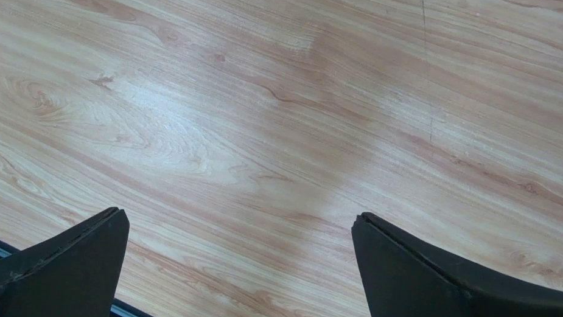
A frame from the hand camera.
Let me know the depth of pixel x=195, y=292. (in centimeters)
About 36.9 centimeters.
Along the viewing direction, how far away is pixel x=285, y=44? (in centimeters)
About 32.0 centimeters.
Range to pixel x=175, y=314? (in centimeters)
About 37.6 centimeters.
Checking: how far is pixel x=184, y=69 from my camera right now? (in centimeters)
About 33.2 centimeters.
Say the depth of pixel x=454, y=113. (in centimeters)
About 31.5 centimeters.
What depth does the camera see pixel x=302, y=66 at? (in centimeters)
About 32.1 centimeters.
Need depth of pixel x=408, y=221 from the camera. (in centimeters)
About 33.4 centimeters.
